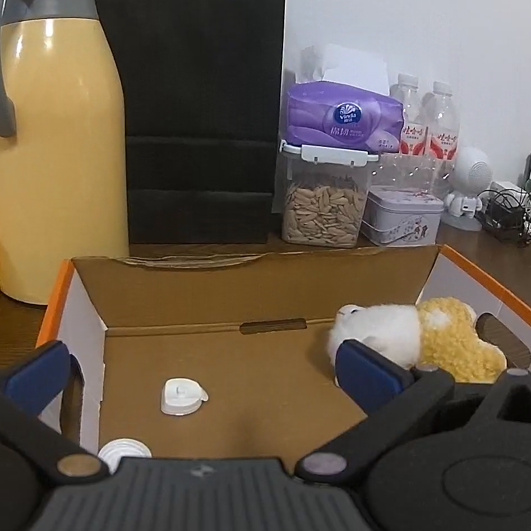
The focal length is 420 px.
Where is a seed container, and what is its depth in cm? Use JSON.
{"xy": [321, 203], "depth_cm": 47.8}
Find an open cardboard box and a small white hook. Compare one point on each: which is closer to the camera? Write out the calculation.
Open cardboard box: pixel (183, 290), depth ≈ 31.9 cm
Small white hook: pixel (183, 396), depth ≈ 25.7 cm
Depths: 25.7 < 31.9
Answer: small white hook
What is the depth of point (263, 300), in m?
0.334
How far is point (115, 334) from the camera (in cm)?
32.1
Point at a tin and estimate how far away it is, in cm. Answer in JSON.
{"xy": [402, 216], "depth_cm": 49.4}
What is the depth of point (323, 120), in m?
0.439
